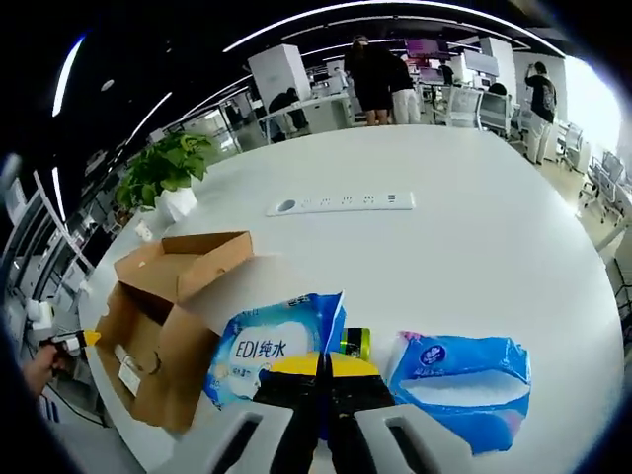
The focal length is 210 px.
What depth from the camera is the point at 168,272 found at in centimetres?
29.1

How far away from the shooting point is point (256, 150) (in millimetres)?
929

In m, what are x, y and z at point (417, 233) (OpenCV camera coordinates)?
(0.137, -0.031, 0.284)

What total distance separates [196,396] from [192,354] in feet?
0.203

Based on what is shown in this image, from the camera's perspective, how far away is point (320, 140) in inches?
28.90

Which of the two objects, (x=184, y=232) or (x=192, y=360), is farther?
(x=184, y=232)

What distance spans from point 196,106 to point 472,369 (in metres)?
7.056

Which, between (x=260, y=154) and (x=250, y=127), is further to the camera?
(x=250, y=127)

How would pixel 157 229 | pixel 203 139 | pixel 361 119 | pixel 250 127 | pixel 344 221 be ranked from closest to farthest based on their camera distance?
pixel 344 221 < pixel 203 139 < pixel 157 229 < pixel 361 119 < pixel 250 127

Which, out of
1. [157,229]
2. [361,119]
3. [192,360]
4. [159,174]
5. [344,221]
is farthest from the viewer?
[361,119]

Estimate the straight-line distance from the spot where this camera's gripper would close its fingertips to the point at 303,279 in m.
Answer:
0.158

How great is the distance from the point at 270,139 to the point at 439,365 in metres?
4.003

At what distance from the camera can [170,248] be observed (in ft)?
1.287

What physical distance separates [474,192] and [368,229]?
0.238 meters

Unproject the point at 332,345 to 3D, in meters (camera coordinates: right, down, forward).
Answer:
(0.005, 0.052, 0.113)

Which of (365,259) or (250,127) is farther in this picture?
(250,127)

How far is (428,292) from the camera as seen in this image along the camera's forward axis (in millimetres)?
218

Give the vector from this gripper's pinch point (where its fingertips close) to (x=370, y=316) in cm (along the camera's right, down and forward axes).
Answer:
(4.0, 1.3, 9.1)

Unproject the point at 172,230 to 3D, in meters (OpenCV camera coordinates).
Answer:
(-0.502, -0.079, 0.557)

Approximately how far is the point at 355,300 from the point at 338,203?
208mm

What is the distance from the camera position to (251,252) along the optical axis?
300 millimetres

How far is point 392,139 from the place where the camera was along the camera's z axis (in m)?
0.583

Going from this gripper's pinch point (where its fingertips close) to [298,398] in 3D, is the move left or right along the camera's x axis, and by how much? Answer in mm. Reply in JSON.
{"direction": "left", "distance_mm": 21}

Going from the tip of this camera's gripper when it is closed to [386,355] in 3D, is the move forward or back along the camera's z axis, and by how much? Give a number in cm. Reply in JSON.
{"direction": "forward", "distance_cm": 5.6}

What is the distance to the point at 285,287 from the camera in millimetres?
278

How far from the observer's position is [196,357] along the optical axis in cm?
19.2

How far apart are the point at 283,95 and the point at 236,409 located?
564.6cm
